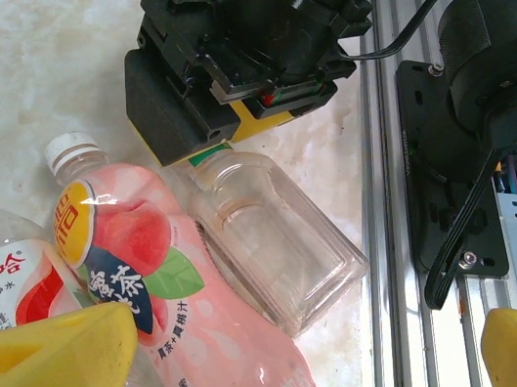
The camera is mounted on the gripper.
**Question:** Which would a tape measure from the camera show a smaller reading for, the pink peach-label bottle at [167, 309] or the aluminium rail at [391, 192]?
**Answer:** the pink peach-label bottle

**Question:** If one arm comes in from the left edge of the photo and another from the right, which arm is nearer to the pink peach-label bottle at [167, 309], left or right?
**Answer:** left

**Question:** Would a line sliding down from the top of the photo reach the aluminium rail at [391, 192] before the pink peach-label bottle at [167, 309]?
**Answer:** yes

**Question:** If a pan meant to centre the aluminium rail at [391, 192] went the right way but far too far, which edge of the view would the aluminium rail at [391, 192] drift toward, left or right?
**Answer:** left

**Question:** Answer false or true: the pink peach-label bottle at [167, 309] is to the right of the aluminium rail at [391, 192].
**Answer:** false

